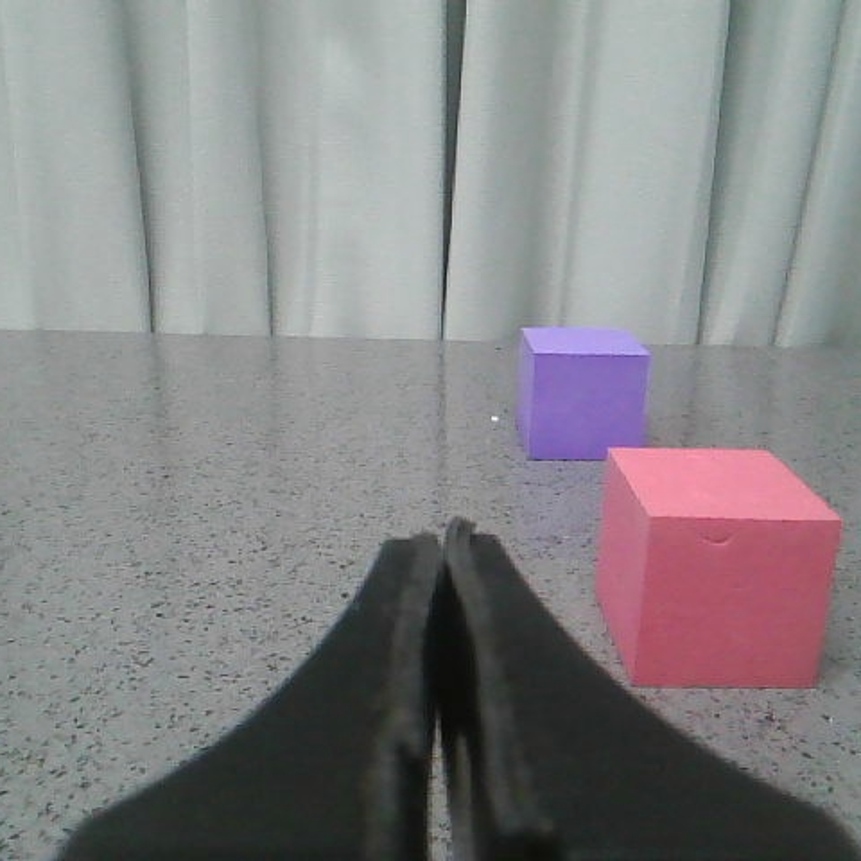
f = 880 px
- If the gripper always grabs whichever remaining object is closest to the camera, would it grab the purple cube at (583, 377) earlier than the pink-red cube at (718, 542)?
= no
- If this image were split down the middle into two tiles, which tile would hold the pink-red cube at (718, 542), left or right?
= right
